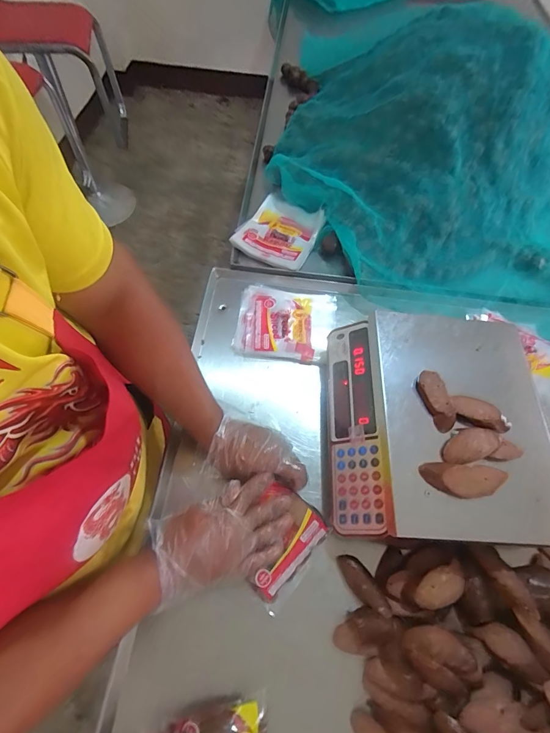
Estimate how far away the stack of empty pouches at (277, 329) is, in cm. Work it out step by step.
Edges: (237, 318), (329, 332)
True span ≈ 18.3 cm
Span in the image = √((329 - 237)² + (332 - 318)²) = 93 px
Focal length ≈ 370 px
Depth = focal length · true span / span in the image = 370 · 18.3 / 93 = 72.8 cm
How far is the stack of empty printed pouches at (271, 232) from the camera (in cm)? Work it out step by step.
Edges: (235, 230), (305, 261)
True span ≈ 17.0 cm
Span in the image = √((305 - 235)² + (261 - 230)²) = 77 px
Depth = focal length · true span / span in the image = 370 · 17.0 / 77 = 81.7 cm
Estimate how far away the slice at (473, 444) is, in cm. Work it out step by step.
Edges: (441, 451), (499, 439)
True span ≈ 8.3 cm
Span in the image = √((499 - 441)² + (451 - 439)²) = 59 px
Depth = focal length · true span / span in the image = 370 · 8.3 / 59 = 52.1 cm
